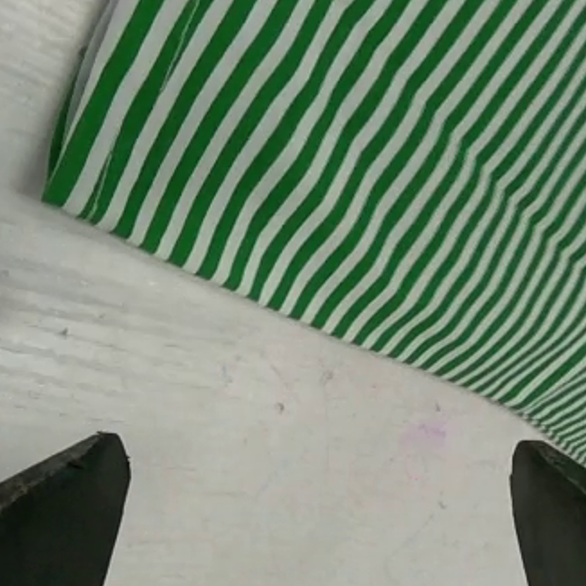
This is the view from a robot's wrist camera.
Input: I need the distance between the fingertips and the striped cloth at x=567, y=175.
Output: 190 mm.
